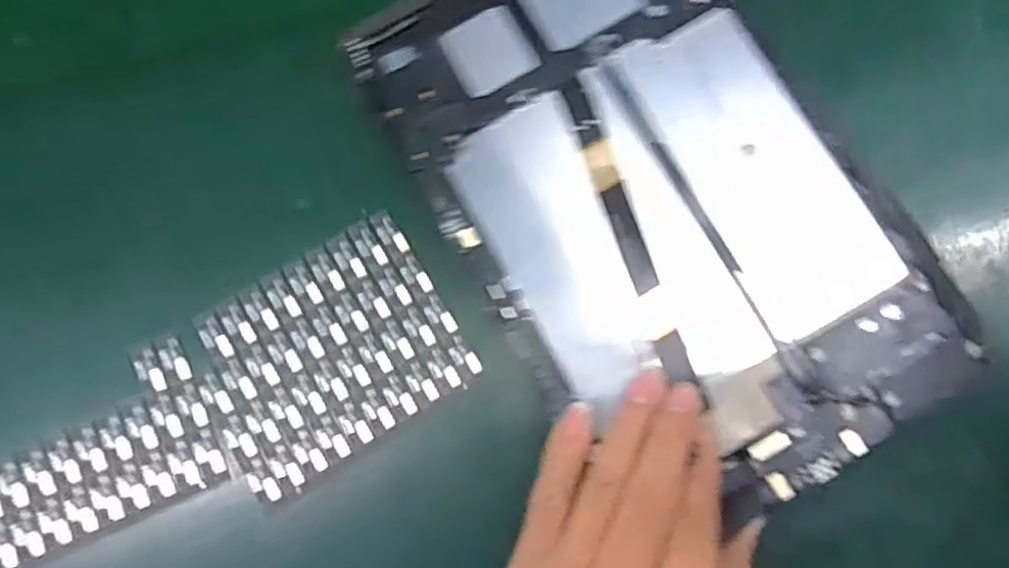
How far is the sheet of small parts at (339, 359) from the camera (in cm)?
31.5
